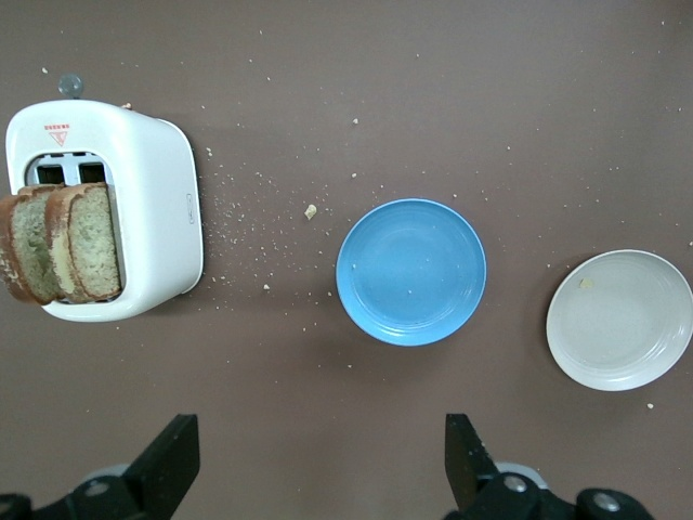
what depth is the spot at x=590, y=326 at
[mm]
The camera is 577mm from the spot at x=590, y=326.

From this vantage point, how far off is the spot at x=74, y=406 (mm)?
Around 620mm.

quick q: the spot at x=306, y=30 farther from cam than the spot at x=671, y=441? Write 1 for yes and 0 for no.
0

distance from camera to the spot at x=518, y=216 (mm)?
It's 562mm away.

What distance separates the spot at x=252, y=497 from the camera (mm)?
That's 640mm.

